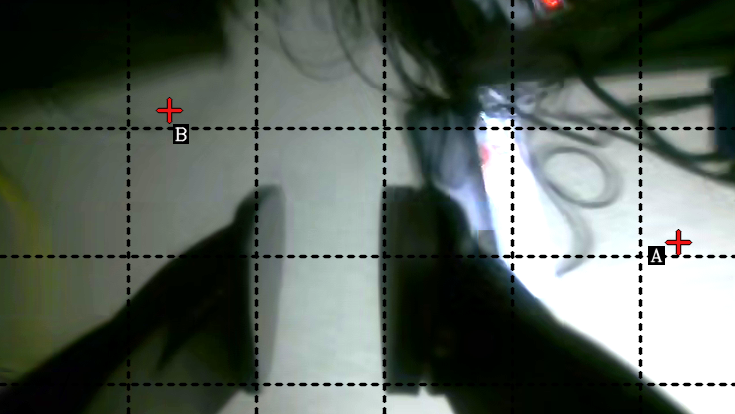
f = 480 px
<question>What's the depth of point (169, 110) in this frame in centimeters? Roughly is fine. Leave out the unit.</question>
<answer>23</answer>
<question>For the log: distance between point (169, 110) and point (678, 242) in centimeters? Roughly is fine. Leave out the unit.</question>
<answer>25</answer>
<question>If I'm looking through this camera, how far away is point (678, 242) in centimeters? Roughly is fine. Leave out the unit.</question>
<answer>24</answer>
